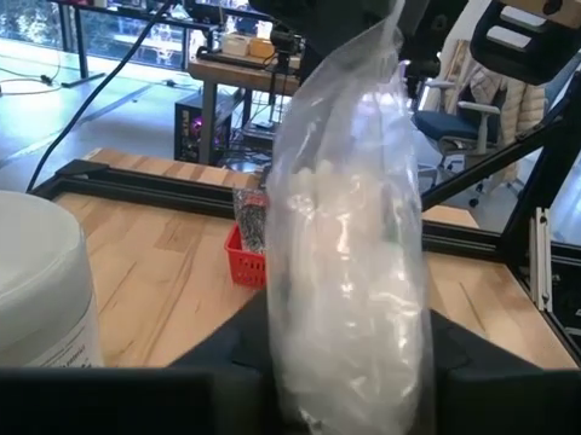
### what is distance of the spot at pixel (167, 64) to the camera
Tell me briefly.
About 4.41 m from the camera.

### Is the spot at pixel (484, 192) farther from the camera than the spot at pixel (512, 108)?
yes

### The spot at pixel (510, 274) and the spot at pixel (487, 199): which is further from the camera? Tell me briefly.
Farther: the spot at pixel (487, 199)

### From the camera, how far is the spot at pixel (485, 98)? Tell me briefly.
It's 2.61 m away.

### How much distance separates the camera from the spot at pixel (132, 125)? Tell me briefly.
3.25 m or so.

